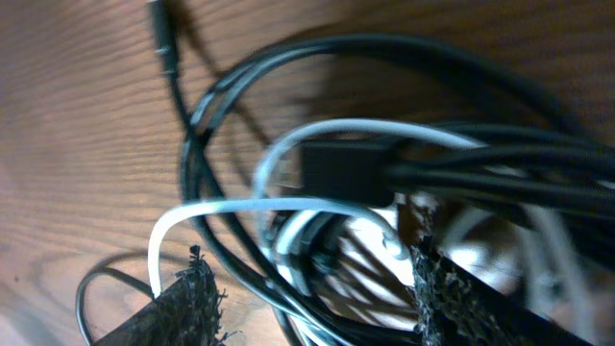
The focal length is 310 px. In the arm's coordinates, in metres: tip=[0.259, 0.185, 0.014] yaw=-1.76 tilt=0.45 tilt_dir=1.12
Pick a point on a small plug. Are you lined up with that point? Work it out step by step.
Small plug: pixel (161, 38)
Spot straight below the gripper: (332, 247)
Error right in the image ≈ -0.068 m
Error up in the image ≈ 0.074 m
Image right, in the arm's axes = (cos(yaw), sin(yaw)) = (cos(-1.76), sin(-1.76)) = (-0.188, -0.982)
Image up, in the arm's axes = (-sin(yaw), cos(yaw)) = (0.982, -0.188)
Move = error right * image right + error up * image up = -0.068 * (-0.188, -0.982) + 0.074 * (0.982, -0.188) = (0.085, 0.053) m
New position = tip + move = (0.259, 0.185) + (0.085, 0.053) = (0.344, 0.238) m
Distance to move = sqrt(0.085^2 + 0.053^2) = 0.100 m
Lined up (within 0.02 m)? 0.100 >= 0.02, so no
